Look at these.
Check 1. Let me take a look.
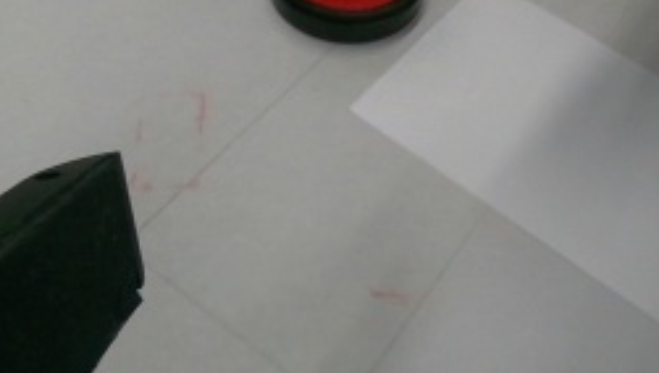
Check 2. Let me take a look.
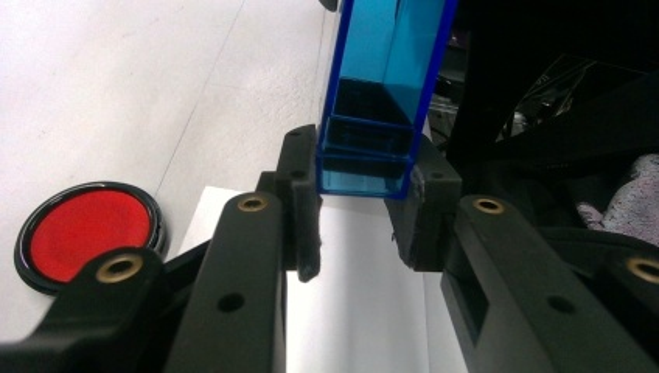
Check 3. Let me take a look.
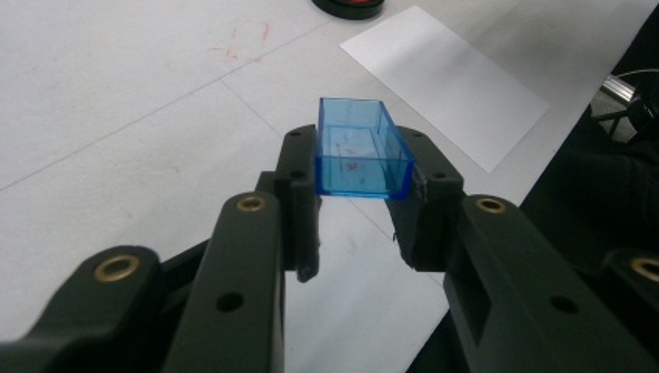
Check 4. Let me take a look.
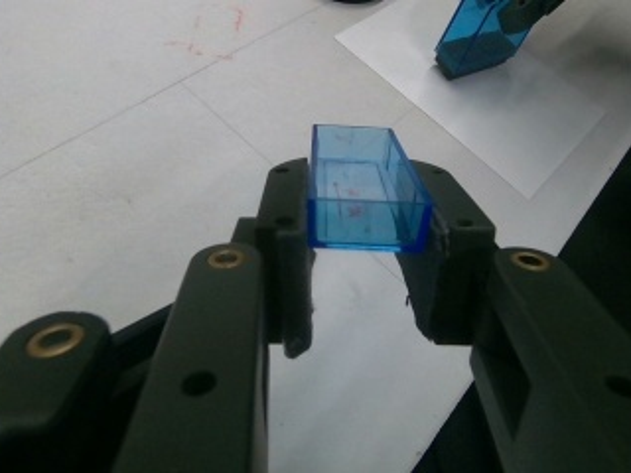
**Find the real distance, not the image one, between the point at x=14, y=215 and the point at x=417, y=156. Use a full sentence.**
A straight line from the point at x=14, y=215 to the point at x=417, y=156 would be 0.185 m long.

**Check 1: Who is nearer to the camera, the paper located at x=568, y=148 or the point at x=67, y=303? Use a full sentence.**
Between the paper located at x=568, y=148 and the point at x=67, y=303, the lens is nearest to the point at x=67, y=303.

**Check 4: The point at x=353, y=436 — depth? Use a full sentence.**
Measured from the camera, the point at x=353, y=436 is 0.156 m away.

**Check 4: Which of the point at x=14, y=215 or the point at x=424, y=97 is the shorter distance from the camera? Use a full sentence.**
Between the point at x=14, y=215 and the point at x=424, y=97, the one closer to the camera is the point at x=14, y=215.

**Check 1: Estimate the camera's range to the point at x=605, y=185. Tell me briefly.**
The scene depth at the point at x=605, y=185 is 0.211 m.

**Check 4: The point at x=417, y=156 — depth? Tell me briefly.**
The point at x=417, y=156 sits 0.224 m from the camera.

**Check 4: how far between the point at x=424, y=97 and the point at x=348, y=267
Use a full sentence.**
The real-world distance between the point at x=424, y=97 and the point at x=348, y=267 is approximately 0.120 m.

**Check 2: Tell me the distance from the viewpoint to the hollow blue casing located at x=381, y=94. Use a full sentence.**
Looking through the camera, the hollow blue casing located at x=381, y=94 is about 0.092 m away.

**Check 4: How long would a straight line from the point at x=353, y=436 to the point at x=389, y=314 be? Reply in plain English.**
Straight-line distance, the point at x=353, y=436 to the point at x=389, y=314: 0.050 m.

